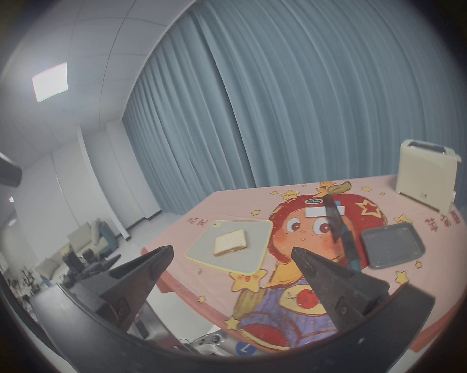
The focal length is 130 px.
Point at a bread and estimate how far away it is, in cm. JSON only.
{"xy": [230, 241], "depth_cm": 35.5}
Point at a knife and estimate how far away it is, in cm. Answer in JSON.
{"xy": [340, 228], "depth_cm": 21.1}
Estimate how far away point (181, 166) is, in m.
1.824
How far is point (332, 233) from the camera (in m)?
0.250
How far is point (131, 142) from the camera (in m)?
2.627
